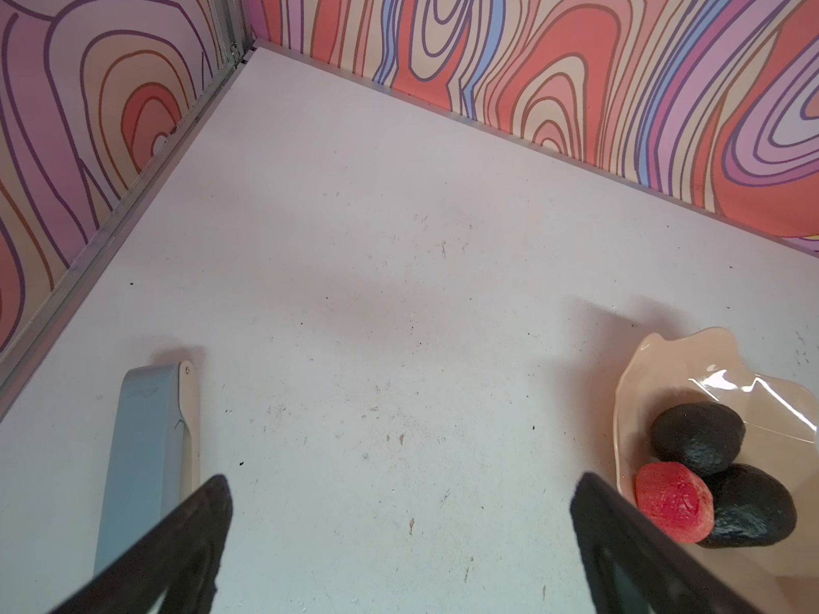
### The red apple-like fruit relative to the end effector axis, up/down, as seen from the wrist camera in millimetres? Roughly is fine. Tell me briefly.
180 mm down relative to the gripper axis.

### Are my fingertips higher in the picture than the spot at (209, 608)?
Yes.

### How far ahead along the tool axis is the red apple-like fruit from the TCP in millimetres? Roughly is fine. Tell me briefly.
121 mm along the approach axis.

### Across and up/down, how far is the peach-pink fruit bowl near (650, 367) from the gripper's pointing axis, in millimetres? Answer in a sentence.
It's 264 mm right and 128 mm down in the gripper's frame.

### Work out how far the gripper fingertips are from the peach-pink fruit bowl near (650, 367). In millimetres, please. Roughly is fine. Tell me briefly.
Estimated at 369 mm.

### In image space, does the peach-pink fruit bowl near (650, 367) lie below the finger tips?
No.

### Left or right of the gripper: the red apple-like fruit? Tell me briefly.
Easy: right.

